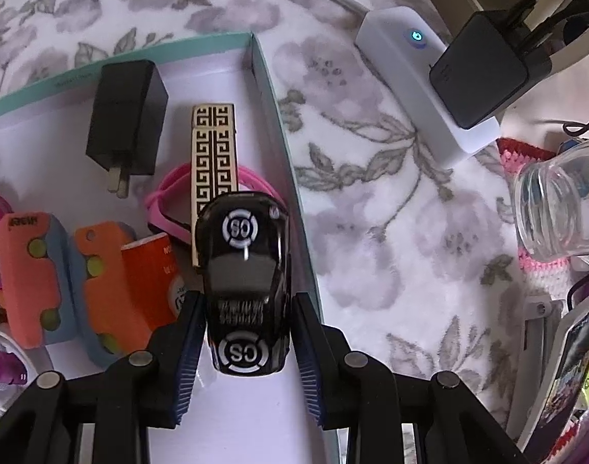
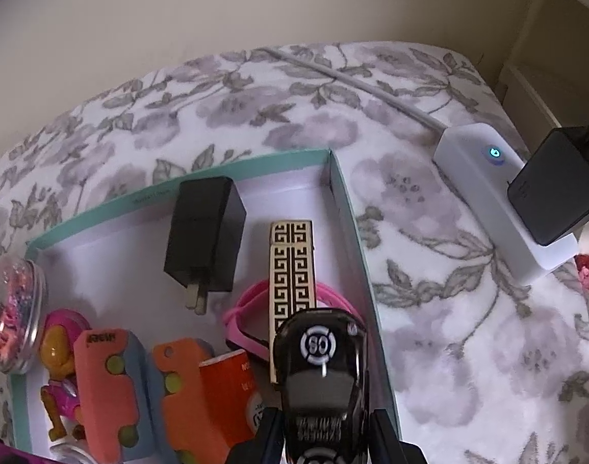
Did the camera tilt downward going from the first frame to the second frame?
no
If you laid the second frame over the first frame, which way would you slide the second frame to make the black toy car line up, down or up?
up
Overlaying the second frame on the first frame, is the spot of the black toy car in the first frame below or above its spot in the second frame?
above
